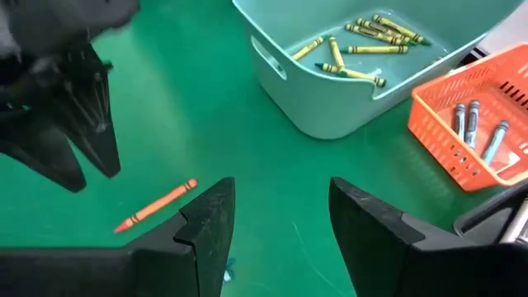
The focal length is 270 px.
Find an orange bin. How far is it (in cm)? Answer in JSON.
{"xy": [462, 124], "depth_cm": 29.1}
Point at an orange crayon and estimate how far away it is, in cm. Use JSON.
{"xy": [157, 205], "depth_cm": 27.8}
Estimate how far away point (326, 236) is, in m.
0.253
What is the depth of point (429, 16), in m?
0.357
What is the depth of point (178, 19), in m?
0.442
